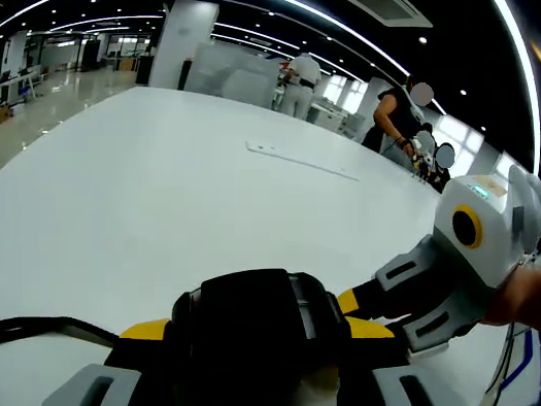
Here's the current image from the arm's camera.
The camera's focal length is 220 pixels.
Prompt: How far away does the spot at (210, 236) sit from the point where this was shot? A rough figure will do.
Response: approximately 21 cm

Prompt: Now find how far the spot at (176, 61) is from the black case @ (250, 332). A rough figure will do.
Response: approximately 494 cm

Prompt: Say the depth of the spot at (176, 61). A rough figure will do.
Response: approximately 350 cm

Prompt: In this image, is the spot at (243, 222) over 16 cm away from the camera?
Response: yes

Prompt: What's the camera's distance to the black case @ (250, 332)? A rough figure will do.
Response: approximately 7 cm

Prompt: Which is more close to camera, the spot at (342, 145) or the spot at (414, 105)?
Response: the spot at (342, 145)

Prompt: Is the spot at (430, 265) or the spot at (345, 202) the nearer one?
Response: the spot at (430, 265)

